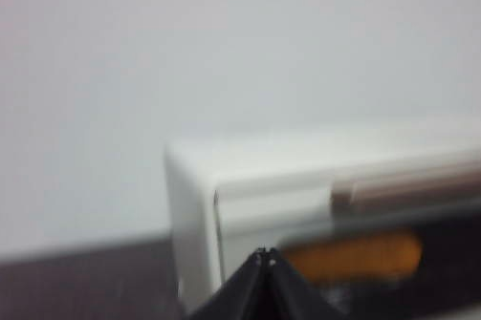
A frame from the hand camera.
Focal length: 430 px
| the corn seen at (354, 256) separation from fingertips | 18.3 centimetres. |
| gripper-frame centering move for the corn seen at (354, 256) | Right by 5.9 centimetres, then down by 8.4 centimetres. |
